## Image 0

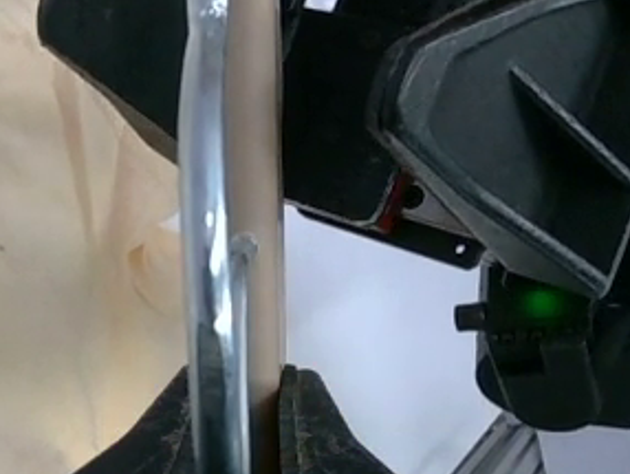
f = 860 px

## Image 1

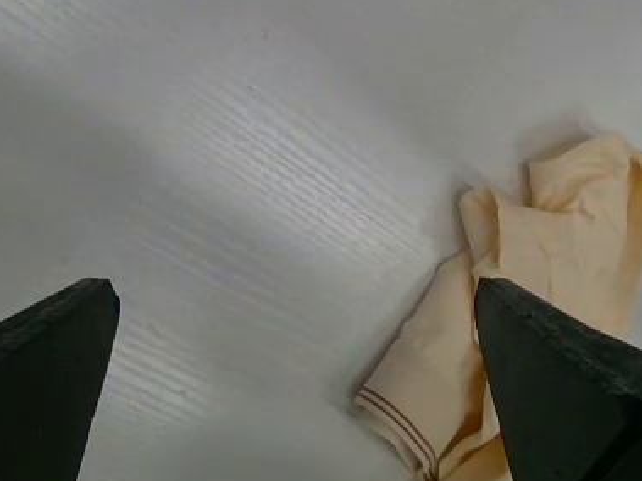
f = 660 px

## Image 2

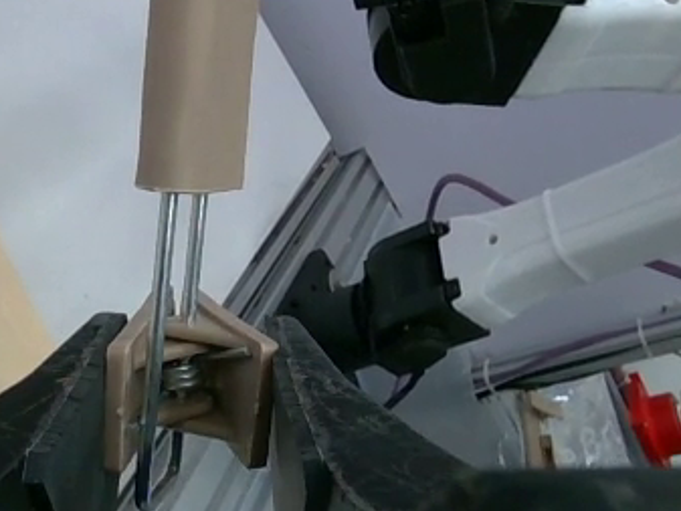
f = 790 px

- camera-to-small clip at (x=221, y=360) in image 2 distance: 128 mm.
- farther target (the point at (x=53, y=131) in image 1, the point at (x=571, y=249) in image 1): The point at (x=571, y=249) in image 1.
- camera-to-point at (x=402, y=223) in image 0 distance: 214 mm.
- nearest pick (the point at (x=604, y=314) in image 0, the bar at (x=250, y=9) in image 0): The bar at (x=250, y=9) in image 0.
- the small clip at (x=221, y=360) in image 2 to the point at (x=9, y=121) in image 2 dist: 351 mm.
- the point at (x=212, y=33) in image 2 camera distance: 113 mm.
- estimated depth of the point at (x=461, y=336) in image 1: 325 mm.
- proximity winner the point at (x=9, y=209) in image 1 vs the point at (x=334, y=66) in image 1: The point at (x=9, y=209) in image 1.
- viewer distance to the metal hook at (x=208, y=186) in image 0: 115 mm.
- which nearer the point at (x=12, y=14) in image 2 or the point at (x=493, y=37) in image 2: The point at (x=493, y=37) in image 2.
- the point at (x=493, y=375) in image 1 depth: 140 mm.
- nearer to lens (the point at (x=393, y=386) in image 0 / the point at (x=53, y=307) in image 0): The point at (x=53, y=307) in image 0.
